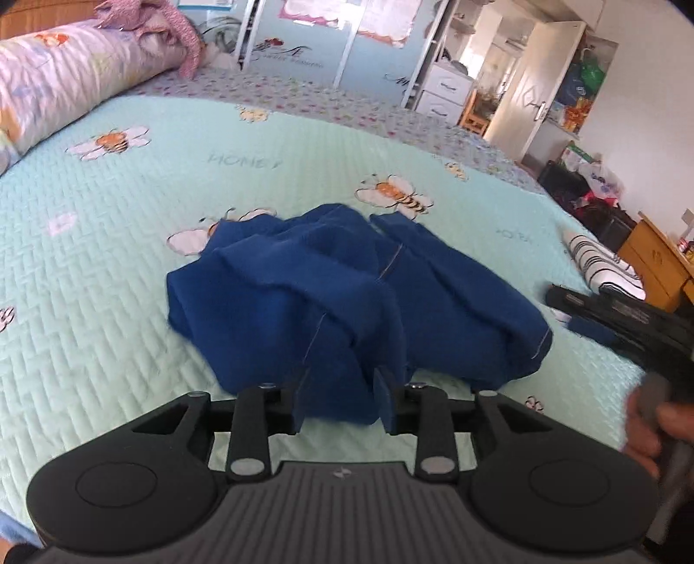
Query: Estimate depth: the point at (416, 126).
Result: 1.146 m
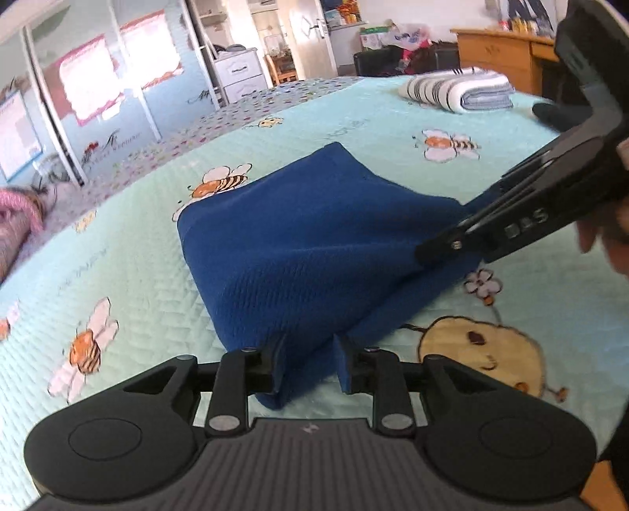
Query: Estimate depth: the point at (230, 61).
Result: 1.870 m
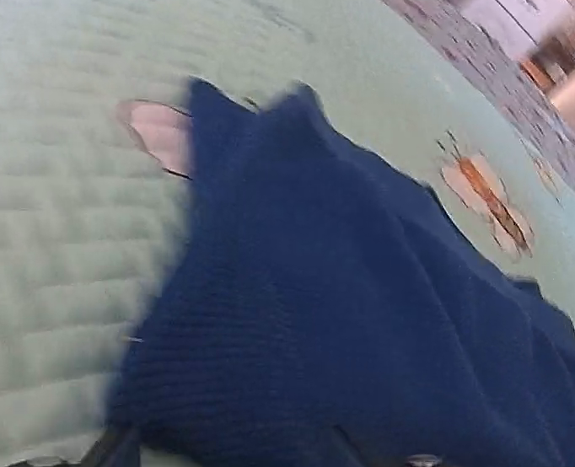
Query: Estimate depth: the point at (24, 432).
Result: 0.142 m
